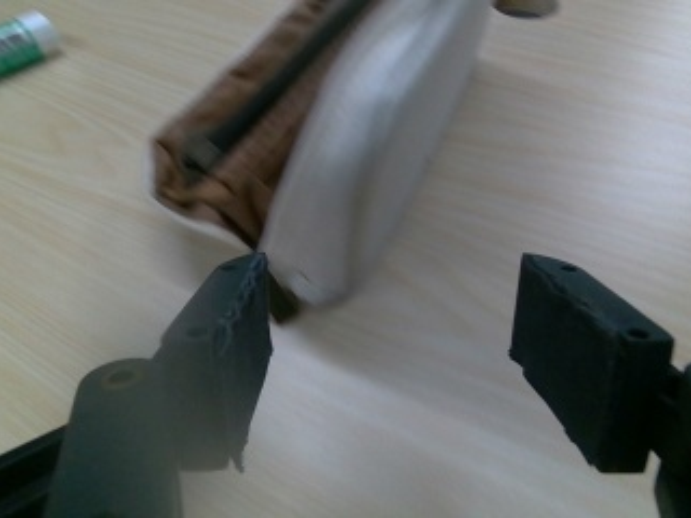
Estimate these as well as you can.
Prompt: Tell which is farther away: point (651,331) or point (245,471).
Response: Point (245,471)

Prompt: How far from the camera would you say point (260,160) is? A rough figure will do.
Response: 7 inches

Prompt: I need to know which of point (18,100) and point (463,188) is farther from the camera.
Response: Point (18,100)

